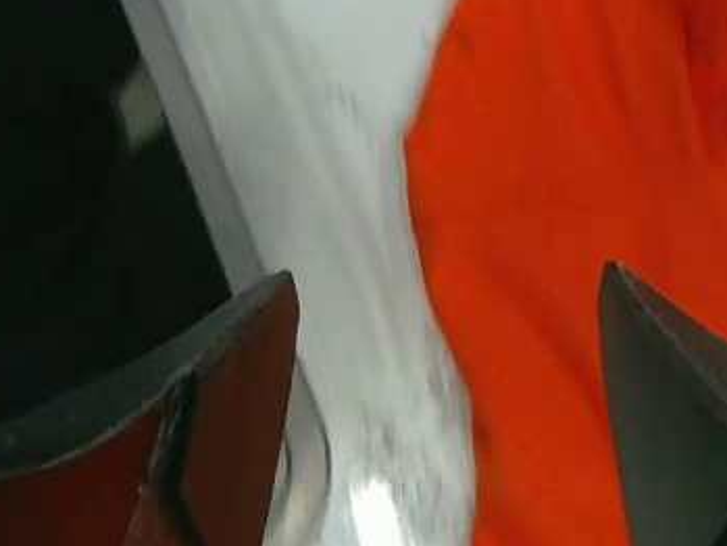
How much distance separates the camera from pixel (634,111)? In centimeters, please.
Roughly 32.9 centimeters from the viewpoint.
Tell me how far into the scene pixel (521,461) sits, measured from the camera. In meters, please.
About 0.326 meters from the camera.
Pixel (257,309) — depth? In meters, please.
0.123 meters or so.
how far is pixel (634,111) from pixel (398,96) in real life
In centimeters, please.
It comes to 10.1 centimeters.
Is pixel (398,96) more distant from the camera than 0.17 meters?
Yes
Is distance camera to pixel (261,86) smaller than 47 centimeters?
Yes
